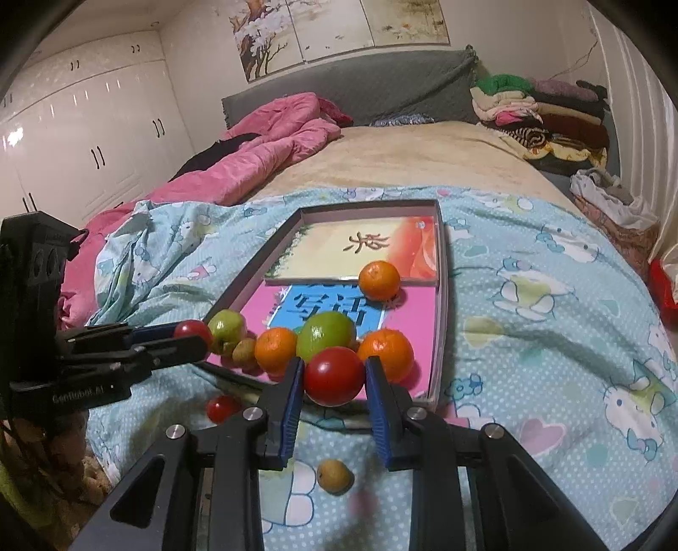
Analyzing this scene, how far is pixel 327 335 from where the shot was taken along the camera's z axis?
0.602 feet

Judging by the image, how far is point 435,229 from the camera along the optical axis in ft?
1.028

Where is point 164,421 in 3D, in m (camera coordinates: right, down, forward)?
(-0.164, 0.119, 0.187)

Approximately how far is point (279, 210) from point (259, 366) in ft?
1.188

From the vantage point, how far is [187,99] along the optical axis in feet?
5.981

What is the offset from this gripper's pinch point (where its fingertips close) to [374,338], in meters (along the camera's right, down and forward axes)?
(0.025, -0.008, 0.044)

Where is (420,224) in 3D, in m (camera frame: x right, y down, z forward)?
(0.114, -0.097, 0.328)

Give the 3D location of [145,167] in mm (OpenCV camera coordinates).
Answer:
(-1825, -1241, 1752)

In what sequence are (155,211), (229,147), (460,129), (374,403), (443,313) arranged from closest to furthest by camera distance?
(374,403) → (443,313) → (155,211) → (460,129) → (229,147)

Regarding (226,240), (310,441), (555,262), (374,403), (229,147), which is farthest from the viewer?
(229,147)

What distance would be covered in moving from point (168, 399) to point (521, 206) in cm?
54.8

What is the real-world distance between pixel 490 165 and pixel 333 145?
809 millimetres

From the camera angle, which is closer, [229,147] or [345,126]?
[229,147]

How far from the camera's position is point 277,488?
145 millimetres

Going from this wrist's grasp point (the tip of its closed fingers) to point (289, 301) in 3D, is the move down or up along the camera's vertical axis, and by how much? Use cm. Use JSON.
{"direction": "up", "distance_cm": 3.2}

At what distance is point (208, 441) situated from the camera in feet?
0.216

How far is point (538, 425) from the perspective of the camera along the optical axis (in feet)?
0.385

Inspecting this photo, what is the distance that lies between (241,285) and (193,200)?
40.6cm

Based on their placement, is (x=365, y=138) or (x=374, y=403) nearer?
(x=374, y=403)

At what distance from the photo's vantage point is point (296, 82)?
1533 millimetres

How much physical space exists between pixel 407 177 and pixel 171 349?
56.2 centimetres

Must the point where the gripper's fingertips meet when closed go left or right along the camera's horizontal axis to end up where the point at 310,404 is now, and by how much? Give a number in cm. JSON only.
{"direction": "left", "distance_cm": 2.0}

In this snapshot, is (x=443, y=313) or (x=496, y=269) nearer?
(x=443, y=313)

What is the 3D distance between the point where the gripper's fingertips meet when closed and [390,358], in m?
0.048

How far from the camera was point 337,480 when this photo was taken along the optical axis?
0.135 meters

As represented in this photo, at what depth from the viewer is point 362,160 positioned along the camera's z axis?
0.721m

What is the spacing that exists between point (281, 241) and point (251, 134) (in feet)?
4.477
